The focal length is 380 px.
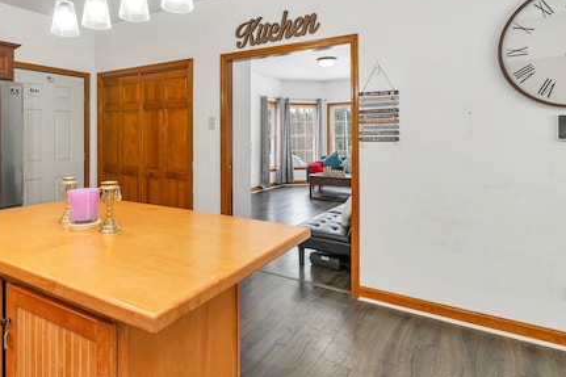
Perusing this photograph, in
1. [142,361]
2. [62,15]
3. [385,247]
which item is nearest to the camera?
[142,361]

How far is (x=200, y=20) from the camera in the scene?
11.7ft

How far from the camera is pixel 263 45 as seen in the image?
329 centimetres

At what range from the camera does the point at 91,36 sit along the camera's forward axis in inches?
169

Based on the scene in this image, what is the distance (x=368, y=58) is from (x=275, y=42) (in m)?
0.84

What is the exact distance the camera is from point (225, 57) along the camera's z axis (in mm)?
3476

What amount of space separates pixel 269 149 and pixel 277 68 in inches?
80.4

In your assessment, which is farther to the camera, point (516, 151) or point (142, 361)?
point (516, 151)

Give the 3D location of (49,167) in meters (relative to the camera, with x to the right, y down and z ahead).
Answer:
(-2.64, -0.24, 4.00)

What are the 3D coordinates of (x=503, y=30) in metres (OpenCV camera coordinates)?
(1.38, -1.00, 2.49)

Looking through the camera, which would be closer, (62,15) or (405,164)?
(62,15)

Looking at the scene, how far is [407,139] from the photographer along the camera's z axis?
285 centimetres

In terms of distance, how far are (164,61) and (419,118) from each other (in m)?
2.60

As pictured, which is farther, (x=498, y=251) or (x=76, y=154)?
(x=76, y=154)

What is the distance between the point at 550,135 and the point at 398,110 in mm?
896

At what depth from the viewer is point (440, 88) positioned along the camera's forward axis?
2.71 meters

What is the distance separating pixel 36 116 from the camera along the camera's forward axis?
12.5 ft

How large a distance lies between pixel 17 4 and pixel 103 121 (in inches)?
58.5

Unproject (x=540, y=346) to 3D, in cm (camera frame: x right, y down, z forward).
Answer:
(154, 94, 258)

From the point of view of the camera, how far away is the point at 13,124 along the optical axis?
2970mm

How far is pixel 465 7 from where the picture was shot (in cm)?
258

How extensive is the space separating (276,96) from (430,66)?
686 centimetres

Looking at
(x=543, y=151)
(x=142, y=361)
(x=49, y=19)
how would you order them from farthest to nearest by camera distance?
(x=49, y=19)
(x=543, y=151)
(x=142, y=361)
